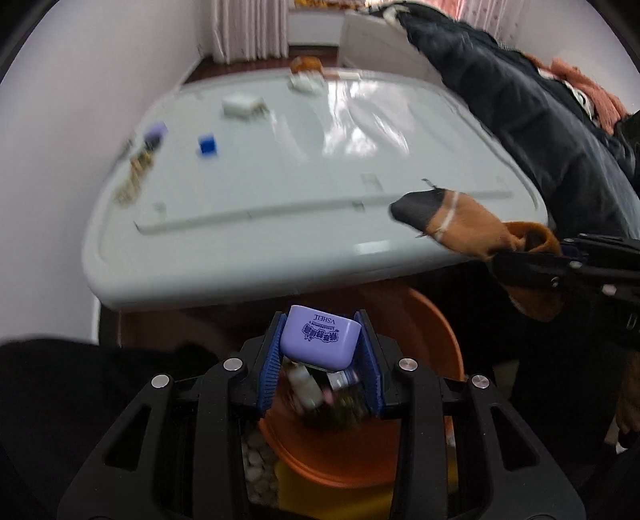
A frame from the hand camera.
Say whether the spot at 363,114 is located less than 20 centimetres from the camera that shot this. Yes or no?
No.
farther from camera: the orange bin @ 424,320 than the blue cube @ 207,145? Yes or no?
Yes.
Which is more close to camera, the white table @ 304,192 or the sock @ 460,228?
The sock.
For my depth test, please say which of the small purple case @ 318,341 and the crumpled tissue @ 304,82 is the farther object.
The crumpled tissue.
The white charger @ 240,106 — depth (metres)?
0.275 metres.
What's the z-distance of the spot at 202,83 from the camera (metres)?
0.343 metres.
